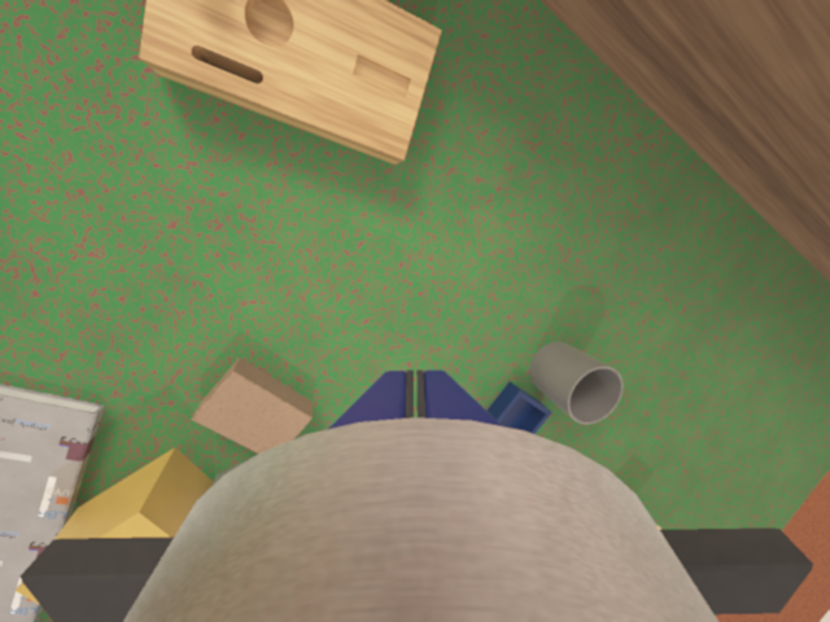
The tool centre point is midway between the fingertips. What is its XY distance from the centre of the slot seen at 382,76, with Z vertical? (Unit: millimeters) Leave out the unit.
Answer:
129
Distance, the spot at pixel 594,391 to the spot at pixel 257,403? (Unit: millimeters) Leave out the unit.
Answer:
317
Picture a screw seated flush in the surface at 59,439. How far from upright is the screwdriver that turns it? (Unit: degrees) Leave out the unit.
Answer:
0
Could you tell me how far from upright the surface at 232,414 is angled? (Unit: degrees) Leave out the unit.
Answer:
90
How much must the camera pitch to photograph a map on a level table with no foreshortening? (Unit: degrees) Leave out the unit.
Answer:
23
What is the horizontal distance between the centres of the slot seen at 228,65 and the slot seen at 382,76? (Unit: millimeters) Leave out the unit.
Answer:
94
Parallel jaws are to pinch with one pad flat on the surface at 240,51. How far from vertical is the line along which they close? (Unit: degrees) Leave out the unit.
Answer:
0
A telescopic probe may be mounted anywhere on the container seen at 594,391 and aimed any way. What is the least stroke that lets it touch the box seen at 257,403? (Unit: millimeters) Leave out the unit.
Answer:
222
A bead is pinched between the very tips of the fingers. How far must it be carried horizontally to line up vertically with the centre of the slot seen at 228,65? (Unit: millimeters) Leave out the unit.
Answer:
142
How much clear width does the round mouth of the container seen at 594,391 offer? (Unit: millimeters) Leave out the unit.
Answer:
56
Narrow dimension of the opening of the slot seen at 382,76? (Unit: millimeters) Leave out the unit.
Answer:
12
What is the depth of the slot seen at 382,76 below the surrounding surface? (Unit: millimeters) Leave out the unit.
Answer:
4
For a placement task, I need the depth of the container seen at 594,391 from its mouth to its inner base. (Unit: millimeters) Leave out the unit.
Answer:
60
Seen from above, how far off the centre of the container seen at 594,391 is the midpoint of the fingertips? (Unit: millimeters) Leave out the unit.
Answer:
246
